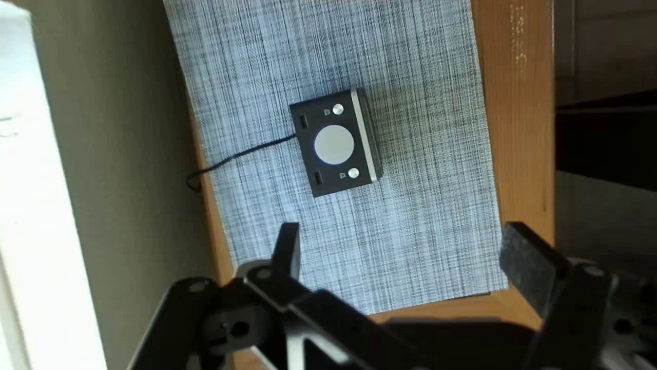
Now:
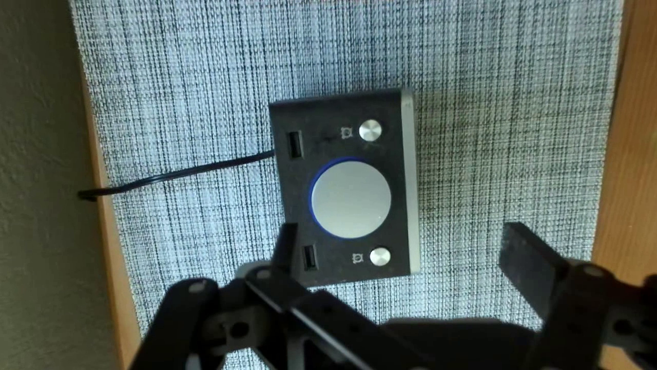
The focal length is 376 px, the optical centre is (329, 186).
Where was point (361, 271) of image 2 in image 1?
[345, 181]
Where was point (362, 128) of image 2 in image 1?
[334, 109]
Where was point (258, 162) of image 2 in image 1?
[286, 142]
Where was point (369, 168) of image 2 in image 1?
[341, 127]
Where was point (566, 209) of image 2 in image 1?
[470, 146]
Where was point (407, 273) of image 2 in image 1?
[370, 181]
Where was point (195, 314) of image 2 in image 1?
on the gripper
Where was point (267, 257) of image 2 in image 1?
[298, 198]
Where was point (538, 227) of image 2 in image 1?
[455, 159]
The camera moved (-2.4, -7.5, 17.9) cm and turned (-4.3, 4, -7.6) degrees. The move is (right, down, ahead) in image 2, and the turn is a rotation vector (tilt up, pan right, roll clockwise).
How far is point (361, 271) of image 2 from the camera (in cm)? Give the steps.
Match in image 1: (345, 181)
Lens distortion: small
With the camera's turn undone = (345, 181) rotated by (4.3, -4, 7.6) degrees = (321, 153)
Shift in y = 153 − 271 = -118 px
Pixels from centre = 153 − 186 = -33 px
Depth = (focal length × move down − pixels from centre × move ahead) ÷ shift = (376 × (-7.5) − (-33) × 17.9) ÷ (-118) = (-2820 − (-590.7)) ÷ (-118) = -2229.3 ÷ (-118) = 18.9 cm
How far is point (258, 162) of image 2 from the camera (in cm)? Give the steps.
Match in image 1: (286, 142)
Lens distortion: small
With the camera's turn undone = (286, 142) rotated by (4.3, -4, 7.6) degrees = (267, 105)
Shift in y = 105 − 162 = -57 px
Pixels from centre = 105 − 186 = -81 px
Depth = (focal length × move down − pixels from centre × move ahead) ÷ shift = (376 × (-7.5) − (-81) × 17.9) ÷ (-57) = (-2820 − (-1449.9)) ÷ (-57) = -1370.1 ÷ (-57) = 24.0 cm
